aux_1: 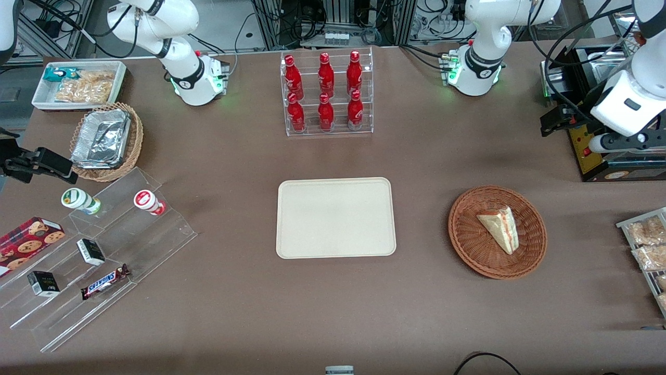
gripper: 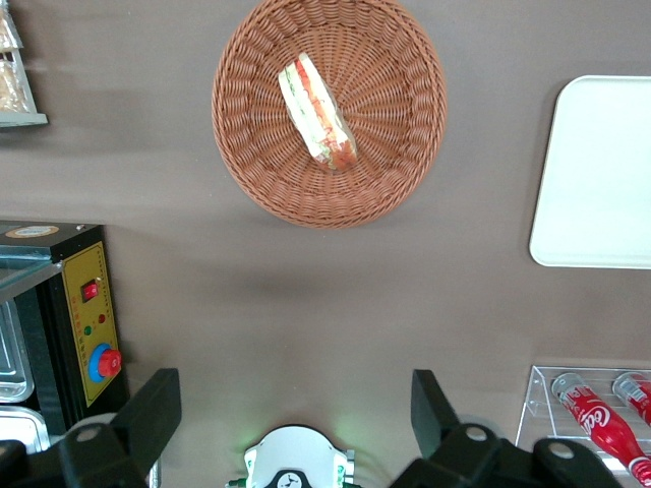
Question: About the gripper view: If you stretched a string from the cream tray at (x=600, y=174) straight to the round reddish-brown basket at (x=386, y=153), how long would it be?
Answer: Approx. 31.0 cm

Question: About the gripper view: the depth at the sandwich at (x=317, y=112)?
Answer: Approx. 45.2 cm

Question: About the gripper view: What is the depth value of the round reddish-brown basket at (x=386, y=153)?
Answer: Approx. 54.9 cm

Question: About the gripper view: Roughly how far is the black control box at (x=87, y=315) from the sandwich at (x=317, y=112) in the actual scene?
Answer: Approx. 43.8 cm

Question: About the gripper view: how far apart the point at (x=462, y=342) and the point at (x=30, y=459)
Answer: Approx. 63.1 cm

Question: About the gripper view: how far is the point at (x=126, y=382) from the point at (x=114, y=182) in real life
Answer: Approx. 35.6 cm

